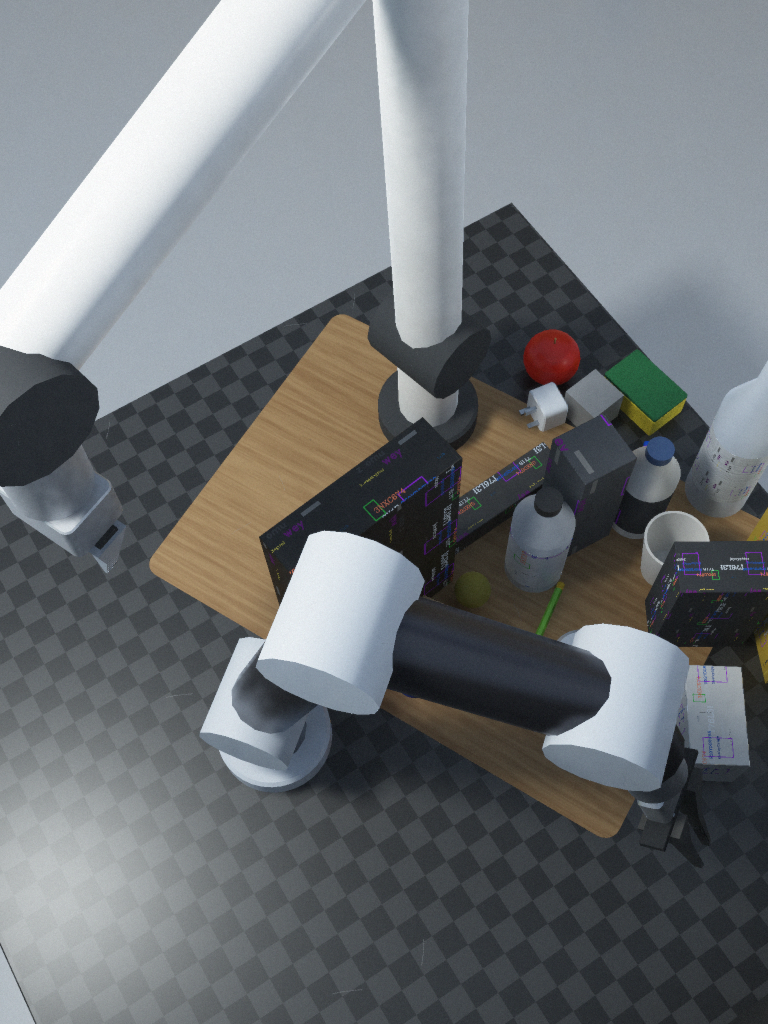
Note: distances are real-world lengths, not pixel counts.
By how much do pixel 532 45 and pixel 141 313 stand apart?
110.8 centimetres

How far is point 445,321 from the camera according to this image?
3.984 ft

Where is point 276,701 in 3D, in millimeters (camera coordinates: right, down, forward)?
(-93, 163, 979)

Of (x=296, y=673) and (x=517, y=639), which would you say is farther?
(x=517, y=639)

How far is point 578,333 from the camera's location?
4.950 feet

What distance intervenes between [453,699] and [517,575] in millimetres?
484

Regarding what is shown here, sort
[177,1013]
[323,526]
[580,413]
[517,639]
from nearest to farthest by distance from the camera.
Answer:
[517,639] < [323,526] < [177,1013] < [580,413]

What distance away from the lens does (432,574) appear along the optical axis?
1.286 m

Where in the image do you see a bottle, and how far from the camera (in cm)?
(539,541), 123.2 cm

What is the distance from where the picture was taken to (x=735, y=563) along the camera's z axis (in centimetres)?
117.4

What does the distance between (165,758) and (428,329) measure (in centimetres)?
55.9

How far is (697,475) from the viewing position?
1347mm

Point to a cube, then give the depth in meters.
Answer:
(592, 399), 1.405 meters

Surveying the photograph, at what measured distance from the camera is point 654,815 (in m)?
0.995

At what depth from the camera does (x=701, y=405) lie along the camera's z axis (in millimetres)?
2179

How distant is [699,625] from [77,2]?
224.9 cm

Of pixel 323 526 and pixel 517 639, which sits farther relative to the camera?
pixel 323 526

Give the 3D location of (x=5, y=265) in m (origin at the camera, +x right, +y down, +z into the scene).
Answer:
(-0.789, -0.514, 2.367)

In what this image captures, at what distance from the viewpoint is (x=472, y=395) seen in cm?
143.0
